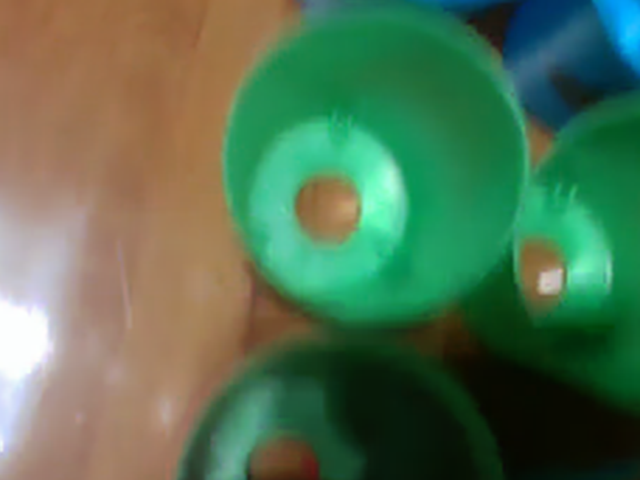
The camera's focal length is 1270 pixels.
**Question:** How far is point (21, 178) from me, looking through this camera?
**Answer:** 39.0 cm from the camera.

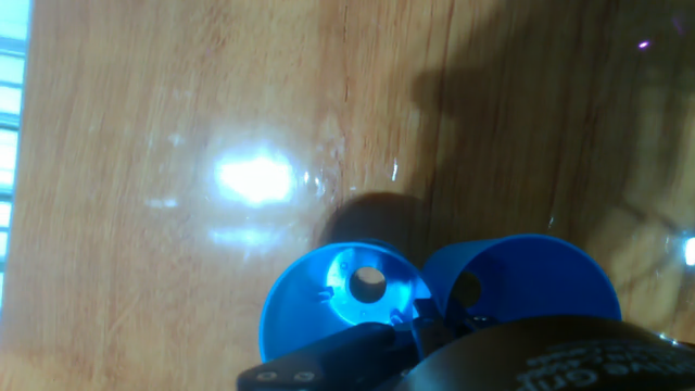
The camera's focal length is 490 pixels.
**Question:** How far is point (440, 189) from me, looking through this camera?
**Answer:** 32.1 cm from the camera.

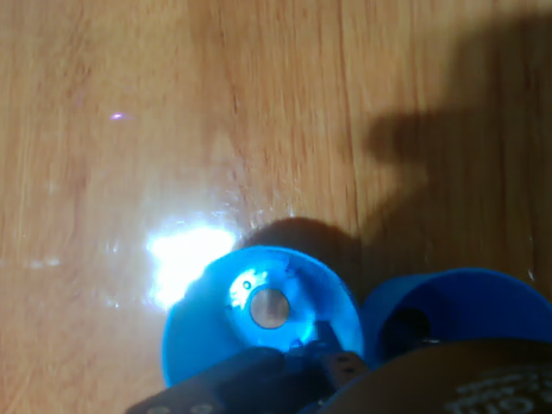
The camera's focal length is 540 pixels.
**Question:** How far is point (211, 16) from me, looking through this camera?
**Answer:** 29.2 cm from the camera.

